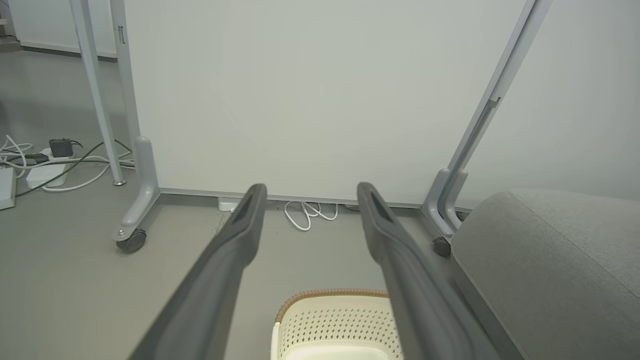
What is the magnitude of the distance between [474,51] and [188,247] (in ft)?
3.131

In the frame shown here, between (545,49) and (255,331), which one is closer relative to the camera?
(255,331)

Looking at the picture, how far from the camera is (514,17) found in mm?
626

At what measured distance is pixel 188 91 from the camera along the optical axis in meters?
0.613

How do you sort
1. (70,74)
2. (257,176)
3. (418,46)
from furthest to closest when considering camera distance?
(70,74) > (257,176) > (418,46)

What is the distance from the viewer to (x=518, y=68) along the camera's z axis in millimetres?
695

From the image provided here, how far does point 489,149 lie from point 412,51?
0.465 metres

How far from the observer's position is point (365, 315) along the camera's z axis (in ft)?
1.609

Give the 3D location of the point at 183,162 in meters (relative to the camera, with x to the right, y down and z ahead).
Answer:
(-0.398, -0.031, 0.709)

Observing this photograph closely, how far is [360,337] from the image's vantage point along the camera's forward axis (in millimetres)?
515

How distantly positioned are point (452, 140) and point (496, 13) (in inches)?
14.28

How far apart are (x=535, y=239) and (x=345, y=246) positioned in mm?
477

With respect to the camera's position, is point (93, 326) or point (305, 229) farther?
point (305, 229)

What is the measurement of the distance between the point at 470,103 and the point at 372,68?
0.341 meters

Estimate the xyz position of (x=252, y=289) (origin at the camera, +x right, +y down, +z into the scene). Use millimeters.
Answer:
(-166, 287, 597)

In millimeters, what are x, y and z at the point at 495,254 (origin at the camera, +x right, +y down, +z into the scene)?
(392, 183, 533)

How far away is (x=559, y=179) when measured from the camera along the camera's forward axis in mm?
946

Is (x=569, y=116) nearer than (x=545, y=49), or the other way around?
(x=545, y=49)

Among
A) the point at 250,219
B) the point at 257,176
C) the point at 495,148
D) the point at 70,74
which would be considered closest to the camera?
the point at 250,219

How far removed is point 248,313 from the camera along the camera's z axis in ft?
1.789

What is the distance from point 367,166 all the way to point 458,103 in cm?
33.1

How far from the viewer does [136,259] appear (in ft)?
1.981

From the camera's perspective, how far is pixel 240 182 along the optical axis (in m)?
0.771
